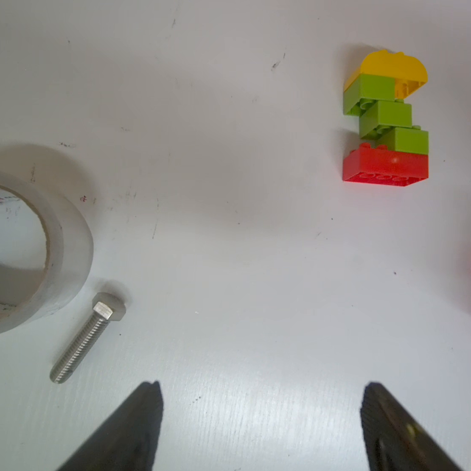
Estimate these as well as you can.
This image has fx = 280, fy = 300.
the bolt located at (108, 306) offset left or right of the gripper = 10.9 centimeters to the left.
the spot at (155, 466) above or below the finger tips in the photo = Below.
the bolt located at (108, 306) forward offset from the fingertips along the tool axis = 9.7 centimeters.
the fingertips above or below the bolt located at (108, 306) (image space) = Below.
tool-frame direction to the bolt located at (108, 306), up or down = Down.
